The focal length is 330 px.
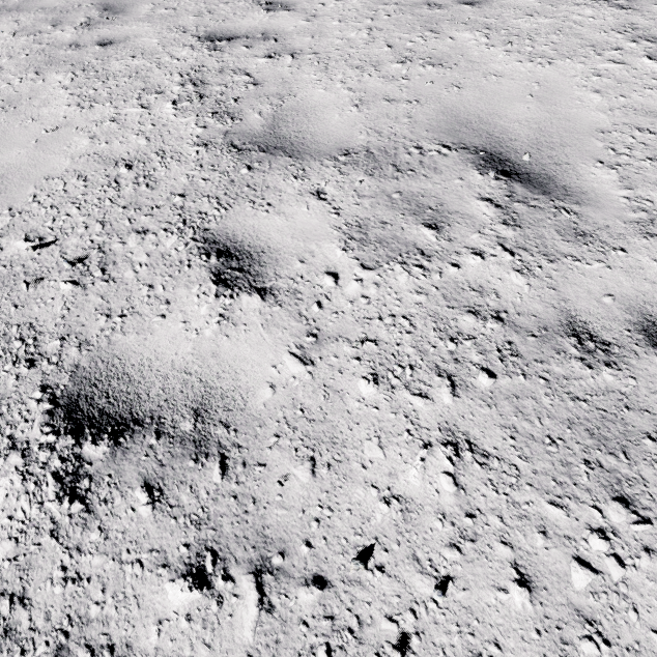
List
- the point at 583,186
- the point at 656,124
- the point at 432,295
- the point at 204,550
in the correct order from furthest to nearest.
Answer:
the point at 656,124 → the point at 583,186 → the point at 432,295 → the point at 204,550

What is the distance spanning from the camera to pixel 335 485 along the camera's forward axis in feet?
4.46

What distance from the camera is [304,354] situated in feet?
5.47

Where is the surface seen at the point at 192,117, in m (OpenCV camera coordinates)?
(-1.17, -1.81, 2.85)

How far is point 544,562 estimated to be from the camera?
120 centimetres

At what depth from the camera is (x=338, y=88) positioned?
291 centimetres

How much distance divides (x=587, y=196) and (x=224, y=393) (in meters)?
2.45

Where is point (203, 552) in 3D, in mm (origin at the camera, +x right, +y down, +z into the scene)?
(-481, 864, 1273)

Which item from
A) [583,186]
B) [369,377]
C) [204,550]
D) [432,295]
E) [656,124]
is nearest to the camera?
[204,550]

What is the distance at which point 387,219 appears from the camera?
209cm

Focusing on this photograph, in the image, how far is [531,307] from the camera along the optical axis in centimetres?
171

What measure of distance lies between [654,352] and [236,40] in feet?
14.9

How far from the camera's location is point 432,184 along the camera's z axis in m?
2.22

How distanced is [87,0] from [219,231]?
5.70 meters

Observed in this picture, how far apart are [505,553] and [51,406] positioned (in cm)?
208

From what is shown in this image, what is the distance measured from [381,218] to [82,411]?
194 cm

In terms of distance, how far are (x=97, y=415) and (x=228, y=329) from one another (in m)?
0.72

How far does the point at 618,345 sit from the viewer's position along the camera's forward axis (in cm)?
158

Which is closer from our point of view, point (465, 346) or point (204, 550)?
point (204, 550)

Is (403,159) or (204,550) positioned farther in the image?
(403,159)

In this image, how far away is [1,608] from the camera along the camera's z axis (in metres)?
1.23

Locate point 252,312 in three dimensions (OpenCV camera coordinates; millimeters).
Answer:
(-417, -88, 1813)
